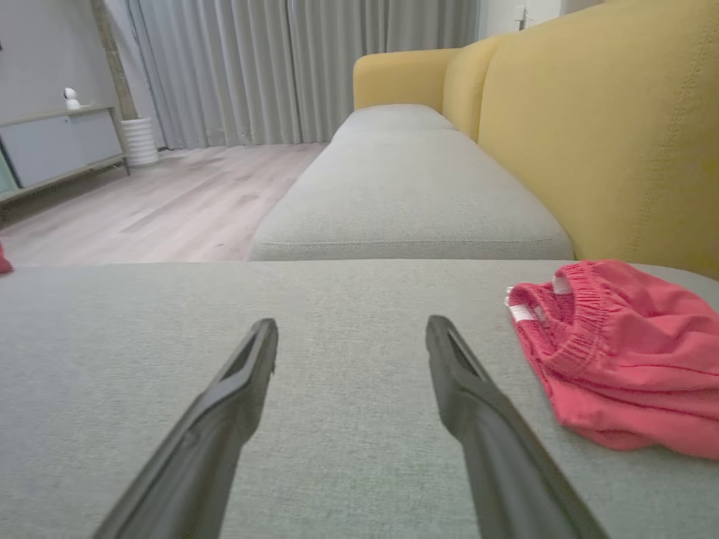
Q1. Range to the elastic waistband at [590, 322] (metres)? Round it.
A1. Maybe 0.2 m.

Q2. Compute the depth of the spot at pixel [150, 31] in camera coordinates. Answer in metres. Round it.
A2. Around 3.4 m.

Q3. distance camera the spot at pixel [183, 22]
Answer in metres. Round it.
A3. The depth is 3.4 m.

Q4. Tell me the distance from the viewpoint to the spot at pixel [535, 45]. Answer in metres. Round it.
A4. The camera is 0.9 m from the spot at pixel [535, 45].

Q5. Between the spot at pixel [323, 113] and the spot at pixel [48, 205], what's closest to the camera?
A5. The spot at pixel [48, 205].

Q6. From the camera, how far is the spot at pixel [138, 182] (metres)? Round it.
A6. About 2.6 m.

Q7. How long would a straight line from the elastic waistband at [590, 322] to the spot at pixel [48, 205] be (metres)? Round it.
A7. About 2.9 m.

